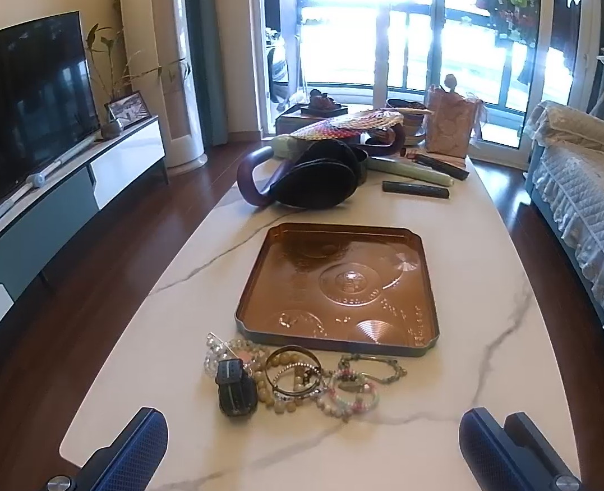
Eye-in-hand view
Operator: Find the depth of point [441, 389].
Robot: 0.334 m
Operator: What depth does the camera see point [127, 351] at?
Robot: 0.395 m
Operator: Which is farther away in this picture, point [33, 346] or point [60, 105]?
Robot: Point [60, 105]
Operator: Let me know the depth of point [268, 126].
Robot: 2.411 m
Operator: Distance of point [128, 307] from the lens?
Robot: 1.054 m
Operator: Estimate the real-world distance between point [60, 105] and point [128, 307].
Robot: 0.938 m
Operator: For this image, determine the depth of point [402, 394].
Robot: 0.333 m
